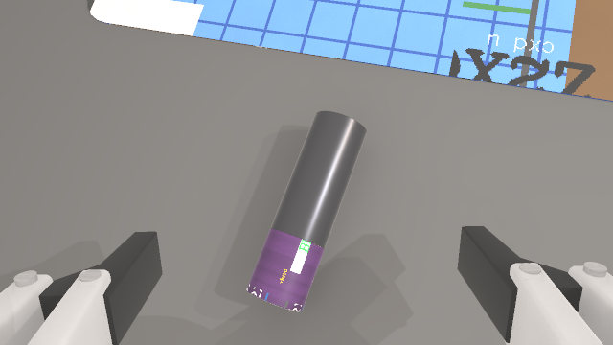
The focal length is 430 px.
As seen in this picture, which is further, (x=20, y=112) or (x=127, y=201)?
(x=20, y=112)

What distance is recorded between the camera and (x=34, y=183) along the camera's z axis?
0.189 metres

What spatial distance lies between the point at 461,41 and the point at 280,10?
80mm

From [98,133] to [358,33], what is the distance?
4.87 inches

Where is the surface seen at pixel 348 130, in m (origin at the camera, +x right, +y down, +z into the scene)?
(0.015, -0.015, 0.153)

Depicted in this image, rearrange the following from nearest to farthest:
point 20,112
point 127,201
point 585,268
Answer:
point 585,268 < point 127,201 < point 20,112

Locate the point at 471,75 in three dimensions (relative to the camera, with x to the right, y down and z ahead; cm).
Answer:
(6.6, -3.9, 17.2)

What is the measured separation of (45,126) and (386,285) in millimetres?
167

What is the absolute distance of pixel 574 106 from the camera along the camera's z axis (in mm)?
163

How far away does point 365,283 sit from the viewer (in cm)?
15.6

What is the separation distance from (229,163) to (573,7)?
15.4cm

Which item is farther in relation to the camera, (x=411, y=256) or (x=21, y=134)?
(x=21, y=134)

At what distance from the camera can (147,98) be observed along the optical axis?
0.193 m

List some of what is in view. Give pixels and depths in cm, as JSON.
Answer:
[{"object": "battery", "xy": [307, 211], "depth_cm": 14.6}]

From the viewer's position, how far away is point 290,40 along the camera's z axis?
0.189 meters

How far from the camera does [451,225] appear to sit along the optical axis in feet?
0.517

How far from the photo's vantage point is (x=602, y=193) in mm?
153

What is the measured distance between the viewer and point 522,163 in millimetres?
160
